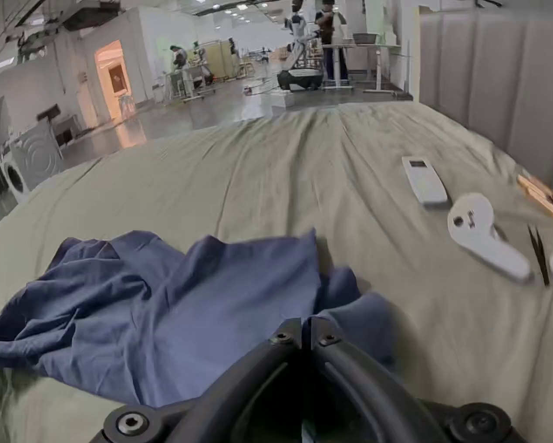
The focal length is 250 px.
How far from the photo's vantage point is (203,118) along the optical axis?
313.4 centimetres

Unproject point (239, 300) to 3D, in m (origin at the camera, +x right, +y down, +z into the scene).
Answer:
(-0.037, 0.076, 0.232)

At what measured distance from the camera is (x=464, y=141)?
381 mm

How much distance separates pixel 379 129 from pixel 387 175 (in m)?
0.197

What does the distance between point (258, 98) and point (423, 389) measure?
3759 mm

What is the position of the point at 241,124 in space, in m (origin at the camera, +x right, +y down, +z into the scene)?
(-0.105, -0.272, 0.667)

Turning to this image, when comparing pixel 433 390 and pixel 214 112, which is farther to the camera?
pixel 214 112

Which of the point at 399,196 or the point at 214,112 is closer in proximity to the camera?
the point at 399,196

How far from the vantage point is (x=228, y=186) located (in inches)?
16.05

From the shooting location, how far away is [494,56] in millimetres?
311

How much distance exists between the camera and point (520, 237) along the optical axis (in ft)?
0.648

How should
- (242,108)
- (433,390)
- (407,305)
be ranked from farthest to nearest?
1. (242,108)
2. (407,305)
3. (433,390)

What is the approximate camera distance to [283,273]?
0.771 ft

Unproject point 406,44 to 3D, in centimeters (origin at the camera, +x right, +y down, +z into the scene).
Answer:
(156.0, -223.5, 228.0)

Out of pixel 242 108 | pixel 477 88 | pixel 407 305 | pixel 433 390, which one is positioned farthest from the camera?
pixel 242 108

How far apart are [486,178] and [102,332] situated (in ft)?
1.853

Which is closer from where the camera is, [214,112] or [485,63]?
[485,63]

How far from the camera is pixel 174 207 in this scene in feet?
1.294

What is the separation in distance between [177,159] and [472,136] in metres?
0.674

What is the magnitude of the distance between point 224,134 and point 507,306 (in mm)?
669

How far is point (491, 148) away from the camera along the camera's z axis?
1.130ft

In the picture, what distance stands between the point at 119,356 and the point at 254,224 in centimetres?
22.9

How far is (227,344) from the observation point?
20.6 centimetres
